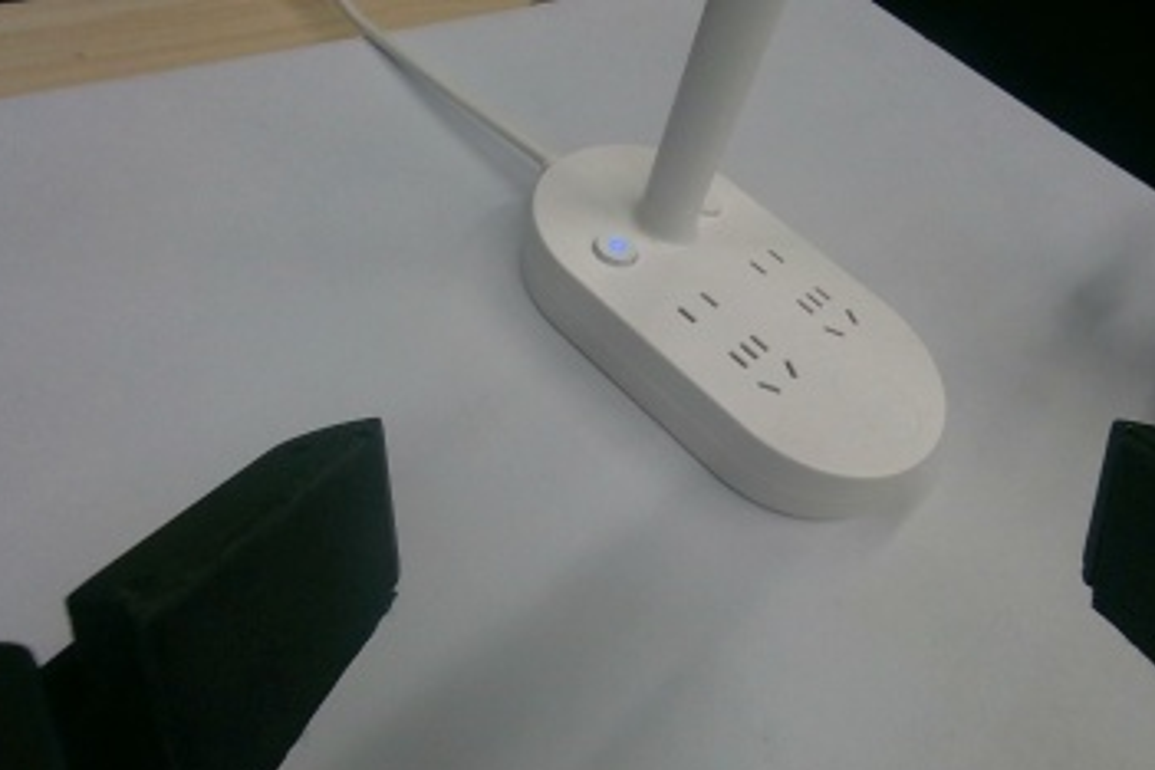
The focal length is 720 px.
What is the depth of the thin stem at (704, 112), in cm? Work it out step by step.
True span ≈ 2.0 cm
Edge pixels: (676, 101), (734, 124)
Span in the image = √((734 - 676)² + (124 - 101)²) = 62 px
Depth = focal length · true span / span in the image = 720 · 2.0 / 62 = 23.2 cm
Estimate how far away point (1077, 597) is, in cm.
26.7
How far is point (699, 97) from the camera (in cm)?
22.7
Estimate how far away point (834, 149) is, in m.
0.41
